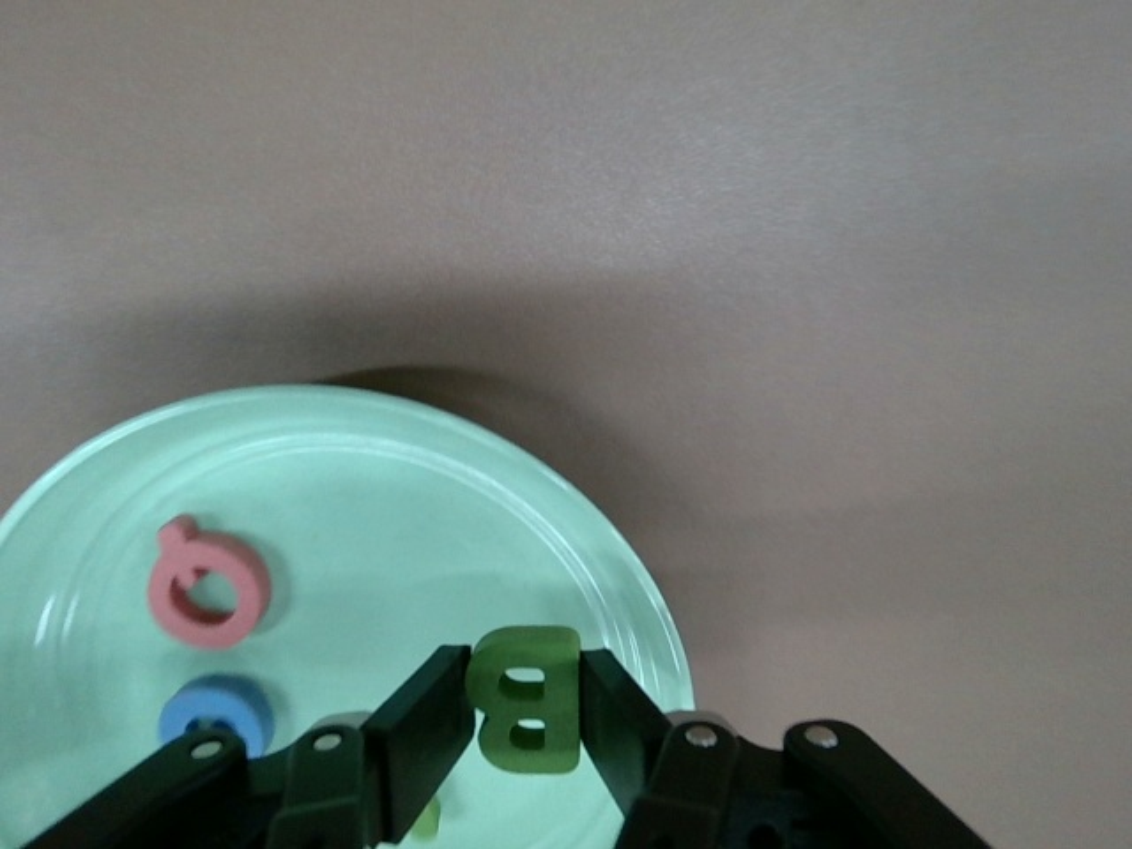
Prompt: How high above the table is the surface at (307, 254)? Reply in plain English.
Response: The surface at (307, 254) is 0.0 centimetres above the table.

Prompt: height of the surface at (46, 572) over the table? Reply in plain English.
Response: Relative to the table, the height of the surface at (46, 572) is 1.7 centimetres.

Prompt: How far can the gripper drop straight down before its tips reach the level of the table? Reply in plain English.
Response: The tool tip's height over the table is 3.9 centimetres.

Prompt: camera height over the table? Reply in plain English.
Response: The camera is 18.5 centimetres above the table.

